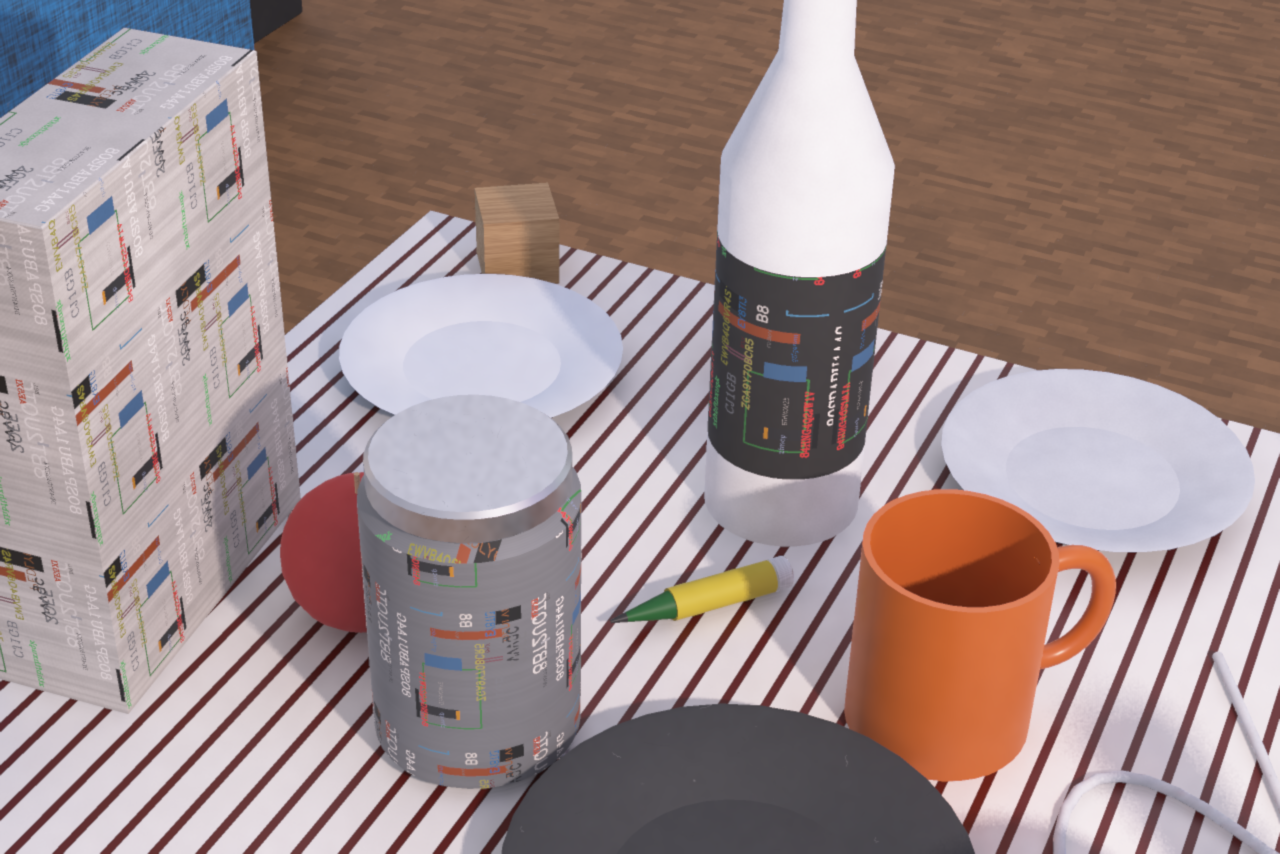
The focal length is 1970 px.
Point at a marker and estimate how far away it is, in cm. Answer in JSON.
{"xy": [714, 592], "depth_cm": 89.4}
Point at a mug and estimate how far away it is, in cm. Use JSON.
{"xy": [958, 658], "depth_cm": 77.9}
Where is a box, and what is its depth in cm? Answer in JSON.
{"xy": [135, 362], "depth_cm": 78.4}
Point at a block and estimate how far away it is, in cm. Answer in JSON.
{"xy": [517, 231], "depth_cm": 110.9}
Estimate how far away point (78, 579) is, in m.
0.80
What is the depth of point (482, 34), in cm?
317.5
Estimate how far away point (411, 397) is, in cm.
102.0
